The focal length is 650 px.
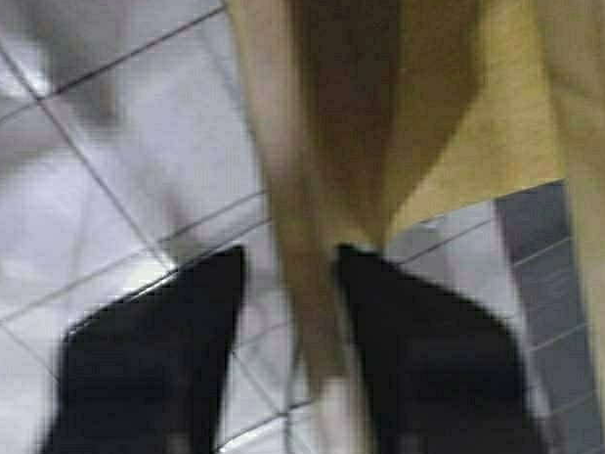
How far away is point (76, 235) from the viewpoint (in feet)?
3.221

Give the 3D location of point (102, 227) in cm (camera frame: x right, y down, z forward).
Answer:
(-30.1, 0.1, 97.6)

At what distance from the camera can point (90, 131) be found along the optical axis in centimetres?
91.1

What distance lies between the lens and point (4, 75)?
0.858m

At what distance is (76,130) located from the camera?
906 millimetres

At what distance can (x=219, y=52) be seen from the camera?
893 mm

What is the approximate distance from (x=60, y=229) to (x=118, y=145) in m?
0.168

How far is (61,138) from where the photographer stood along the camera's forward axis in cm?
90.6

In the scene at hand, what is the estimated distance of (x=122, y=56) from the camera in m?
0.859

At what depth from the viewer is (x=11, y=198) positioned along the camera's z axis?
95.2 cm

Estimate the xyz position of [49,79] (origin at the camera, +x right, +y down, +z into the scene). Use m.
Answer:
(-0.336, -0.195, 0.865)

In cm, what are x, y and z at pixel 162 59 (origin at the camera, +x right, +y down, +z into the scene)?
(-18.8, -22.6, 87.8)

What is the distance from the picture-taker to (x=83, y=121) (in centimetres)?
90.9
